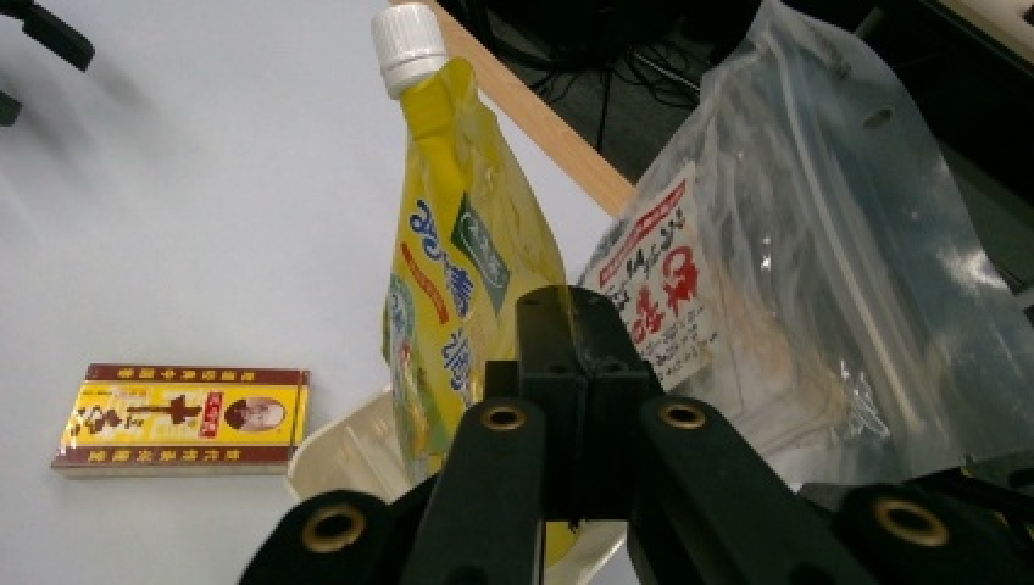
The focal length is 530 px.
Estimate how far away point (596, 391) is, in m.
0.08
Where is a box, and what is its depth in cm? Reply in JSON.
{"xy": [162, 420], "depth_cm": 29.5}
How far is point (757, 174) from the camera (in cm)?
19.3
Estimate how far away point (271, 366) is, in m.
0.35
